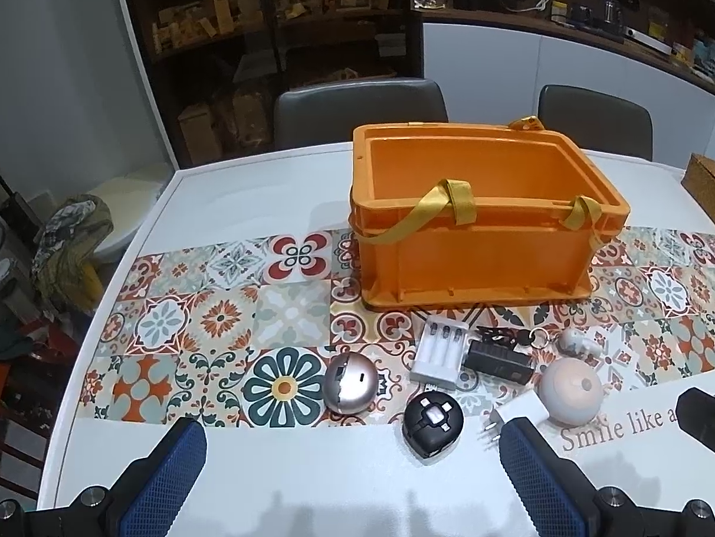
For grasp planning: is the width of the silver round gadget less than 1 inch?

No

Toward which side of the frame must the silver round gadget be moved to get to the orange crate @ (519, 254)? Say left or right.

right

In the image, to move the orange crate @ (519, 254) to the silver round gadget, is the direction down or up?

down

